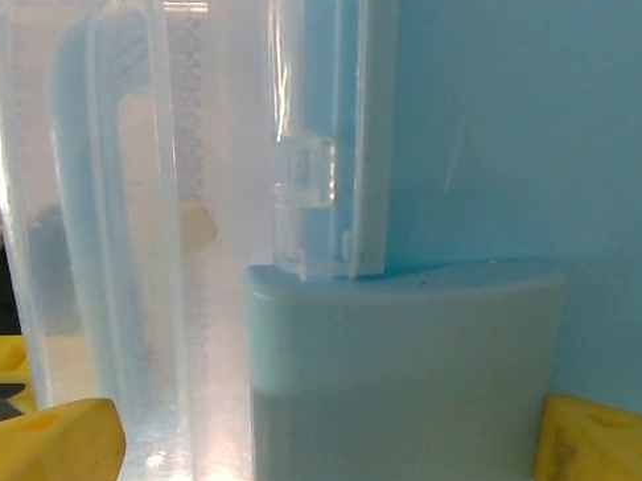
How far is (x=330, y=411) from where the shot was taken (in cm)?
7.8

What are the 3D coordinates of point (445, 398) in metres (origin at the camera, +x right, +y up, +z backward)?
(0.019, -0.024, -0.079)

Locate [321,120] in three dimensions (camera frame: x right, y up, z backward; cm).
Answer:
(0.0, 1.7, -7.3)

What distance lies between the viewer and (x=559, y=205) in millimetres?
82

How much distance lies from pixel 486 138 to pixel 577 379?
47mm

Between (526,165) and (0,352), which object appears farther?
(0,352)

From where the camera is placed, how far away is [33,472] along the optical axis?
6.9 cm

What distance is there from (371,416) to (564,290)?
3.5cm

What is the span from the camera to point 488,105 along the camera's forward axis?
0.252 ft

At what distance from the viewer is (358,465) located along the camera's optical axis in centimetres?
8.1

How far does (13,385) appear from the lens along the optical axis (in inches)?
5.82

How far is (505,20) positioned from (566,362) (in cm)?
5.8

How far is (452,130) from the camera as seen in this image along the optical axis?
0.077 m

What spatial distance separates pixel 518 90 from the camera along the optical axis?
7.6 cm

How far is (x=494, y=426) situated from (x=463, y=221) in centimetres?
3.3

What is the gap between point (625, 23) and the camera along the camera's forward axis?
2.97 inches

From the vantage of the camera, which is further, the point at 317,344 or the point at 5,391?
the point at 5,391

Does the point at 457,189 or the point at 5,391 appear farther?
the point at 5,391

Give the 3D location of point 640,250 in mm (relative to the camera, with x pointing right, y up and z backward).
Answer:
(53, -2, -86)

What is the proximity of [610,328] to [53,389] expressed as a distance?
13.3cm

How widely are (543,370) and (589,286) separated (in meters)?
0.016
